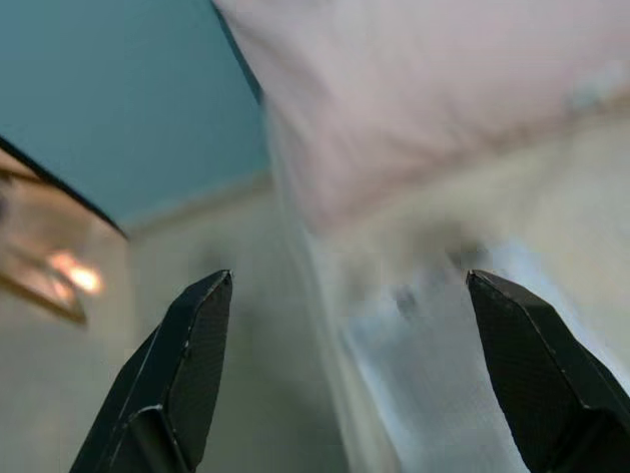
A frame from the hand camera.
Which one is farther, camera-wise: the blurred booklet at (437, 326) or the spot at pixel (172, 460)?

the blurred booklet at (437, 326)

Is the distance from the camera to the spot at pixel (150, 398) greater than the distance to the spot at pixel (546, 53)?

no

Say the depth of the pillow at (417, 97).

about 299 mm

Give the depth of the spot at pixel (320, 299) relative to the camera.

about 378 mm

Please compute the straight-line distance between the blurred booklet at (437, 326) and the pillow at (417, 97).

about 170 mm

